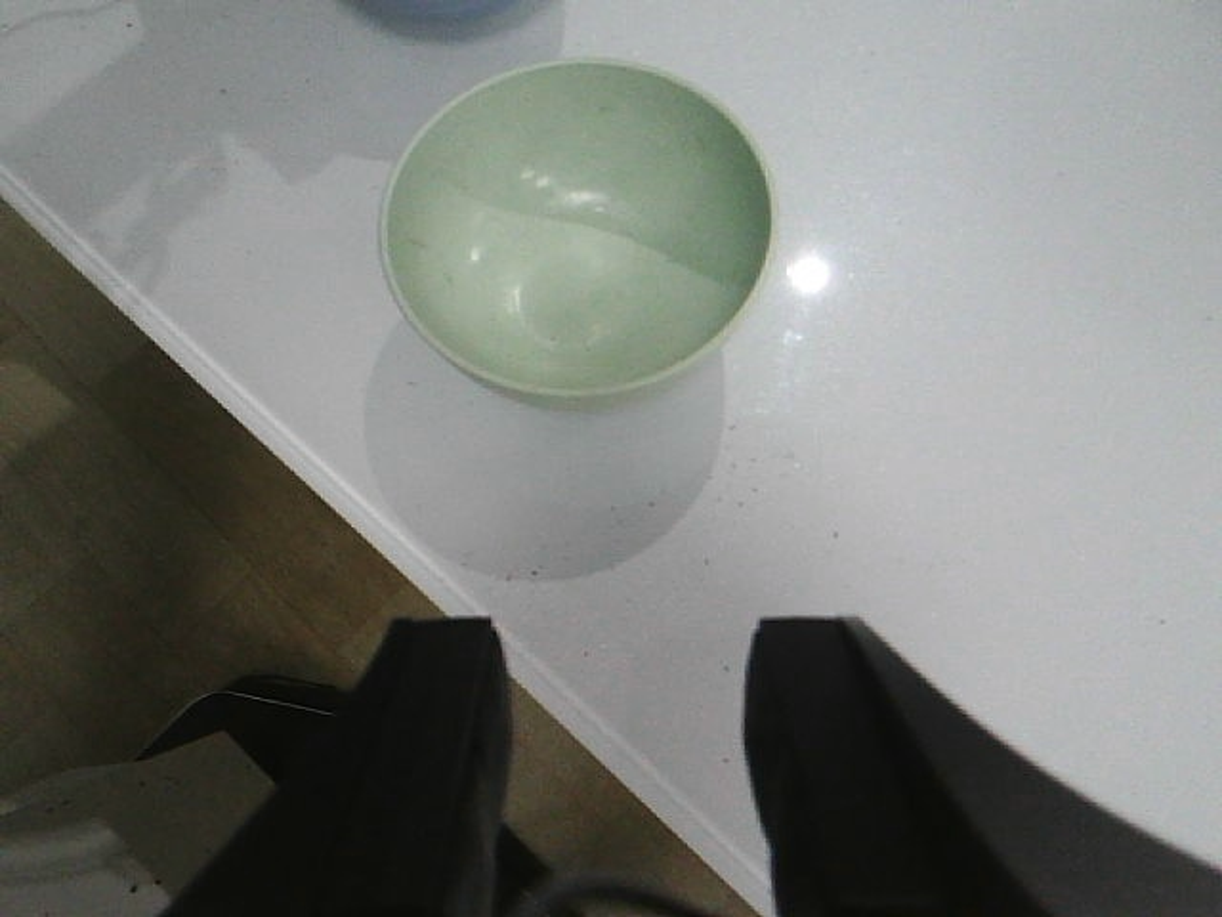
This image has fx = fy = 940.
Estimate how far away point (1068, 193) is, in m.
0.390
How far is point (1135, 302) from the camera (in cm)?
37.0
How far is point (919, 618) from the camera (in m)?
0.327
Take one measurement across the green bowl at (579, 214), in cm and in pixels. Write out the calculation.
True size ≈ 12.8 cm
Opposite edges: (382, 230), (770, 230)
Size in the image = 770 − 382 = 388 px
